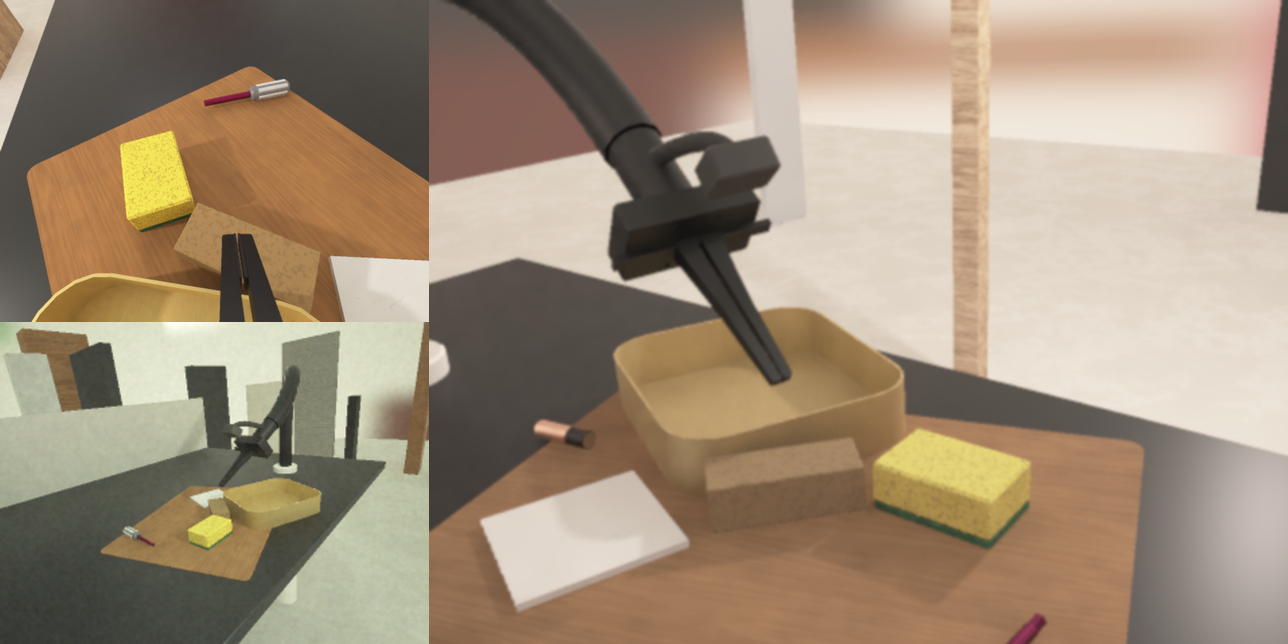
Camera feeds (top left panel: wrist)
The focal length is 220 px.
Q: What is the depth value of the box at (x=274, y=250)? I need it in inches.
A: About 6.5 in.
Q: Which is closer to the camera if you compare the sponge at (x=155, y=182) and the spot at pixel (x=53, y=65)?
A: The sponge at (x=155, y=182).
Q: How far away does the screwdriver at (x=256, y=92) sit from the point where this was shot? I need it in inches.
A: About 11.6 in.
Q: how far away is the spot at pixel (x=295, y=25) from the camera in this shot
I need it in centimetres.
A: About 43.9 cm.
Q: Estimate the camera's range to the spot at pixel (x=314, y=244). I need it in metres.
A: About 0.197 m.
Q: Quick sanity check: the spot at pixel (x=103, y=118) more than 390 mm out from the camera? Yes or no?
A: No.
